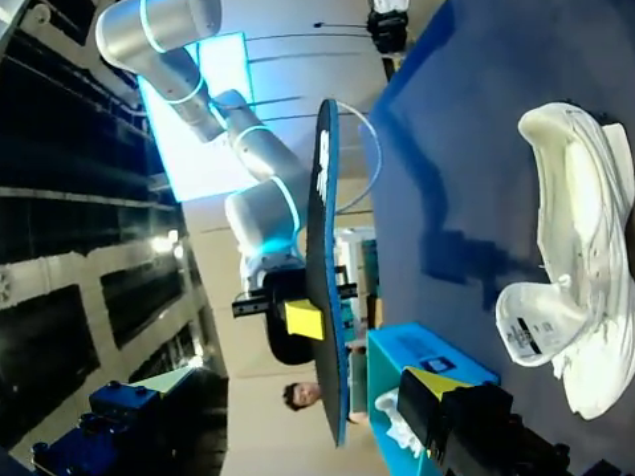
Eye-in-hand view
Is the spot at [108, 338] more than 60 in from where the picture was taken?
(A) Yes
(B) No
A
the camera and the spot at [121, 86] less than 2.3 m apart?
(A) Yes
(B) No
B
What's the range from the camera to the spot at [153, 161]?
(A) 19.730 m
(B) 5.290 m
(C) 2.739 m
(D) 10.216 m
B
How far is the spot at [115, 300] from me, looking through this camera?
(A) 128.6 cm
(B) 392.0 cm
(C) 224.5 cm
B
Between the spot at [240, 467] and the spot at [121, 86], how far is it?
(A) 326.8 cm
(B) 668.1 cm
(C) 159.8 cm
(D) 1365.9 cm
B
